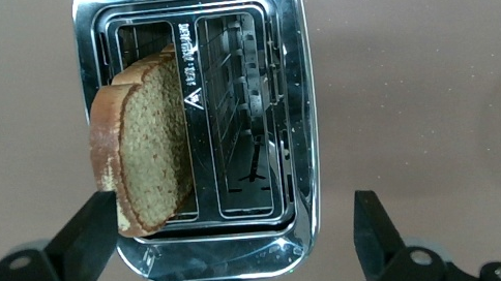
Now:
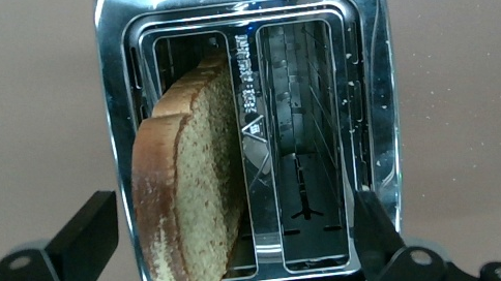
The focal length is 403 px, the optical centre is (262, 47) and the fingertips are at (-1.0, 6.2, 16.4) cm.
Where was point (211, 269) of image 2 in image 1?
[157, 207]
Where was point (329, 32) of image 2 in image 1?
[253, 23]
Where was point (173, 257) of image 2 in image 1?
[118, 188]
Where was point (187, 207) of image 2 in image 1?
[133, 154]
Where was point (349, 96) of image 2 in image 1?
[270, 75]
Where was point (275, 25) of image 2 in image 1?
[213, 17]
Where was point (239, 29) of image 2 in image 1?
[182, 19]
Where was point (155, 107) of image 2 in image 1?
[115, 78]
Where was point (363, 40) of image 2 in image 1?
[279, 30]
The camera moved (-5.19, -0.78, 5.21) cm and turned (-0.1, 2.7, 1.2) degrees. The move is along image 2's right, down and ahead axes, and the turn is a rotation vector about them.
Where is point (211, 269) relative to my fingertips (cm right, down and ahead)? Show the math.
Same point in image 1: (157, 207)
Lens distortion: small
With the camera's turn undone = (157, 207) rotated by (0.1, -2.7, -1.2) degrees = (140, 211)
Shift in x = 140 - 211 = -71 px
Pixels from centre = 140 - 262 = -122 px
Depth = (focal length * move right - pixels from centre * move ahead) / shift = (403 * (-5.19) - (-122) * 5.21) / (-71) = (-2091.57 - (-635.62)) / (-71) = -1455.95 / (-71) = 20.5 cm
Right of the camera = (x - centre x) * depth / focal length = (211 - 262) * 20.5 / 403 = -2.6 cm
Down from the camera = (y - centre y) * depth / focal length = (269 - 47) * 20.5 / 403 = 11.3 cm
From the fingertips = (right, down, depth) - fingertips = (-2.6, 11.3, 20.5) - (-1.0, 6.2, 16.4) = (-1.6, 5.1, 4.1) cm
Between the fingers? no
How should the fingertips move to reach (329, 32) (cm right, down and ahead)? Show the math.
Same point in image 1: (253, 23)
Lens distortion: small
With the camera's turn undone = (253, 23) rotated by (0.1, -2.7, -1.2) degrees = (233, 23)
Shift in x = 233 - 329 = -96 px
Pixels from centre = 233 - 262 = -29 px
Depth = (focal length * move right - pixels from centre * move ahead) / shift = (403 * (-5.19) - (-29) * 5.21) / (-96) = (-2091.57 - (-151.09)) / (-96) = -1940.48 / (-96) = 20.2 cm
Right of the camera = (x - centre x) * depth / focal length = (329 - 262) * 20.2 / 403 = 3.4 cm
Down from the camera = (y - centre y) * depth / focal length = (32 - 47) * 20.2 / 403 = -0.8 cm
From the fingertips = (right, down, depth) - fingertips = (3.4, -0.8, 20.2) - (-1.0, 6.2, 16.4) = (4.4, -7.0, 3.8) cm
Between the fingers? no
